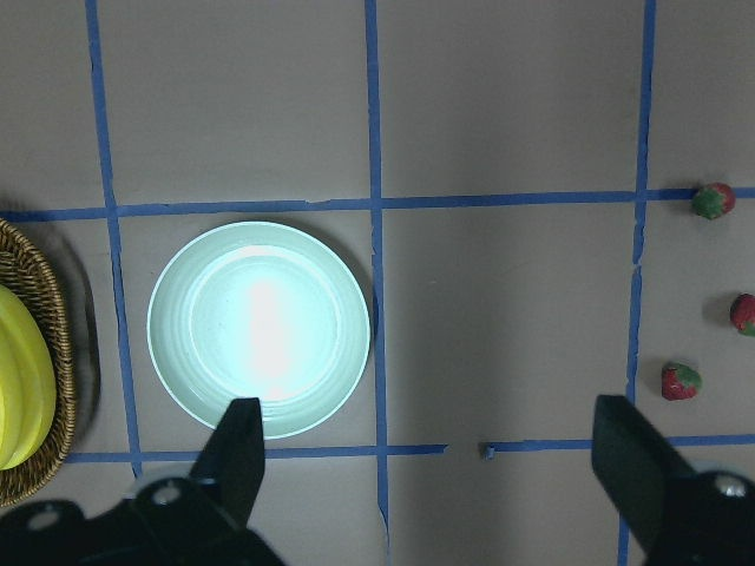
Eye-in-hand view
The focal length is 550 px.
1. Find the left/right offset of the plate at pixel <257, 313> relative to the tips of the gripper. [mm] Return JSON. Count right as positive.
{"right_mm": -137}
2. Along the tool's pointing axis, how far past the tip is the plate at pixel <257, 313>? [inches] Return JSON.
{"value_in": 13.1}
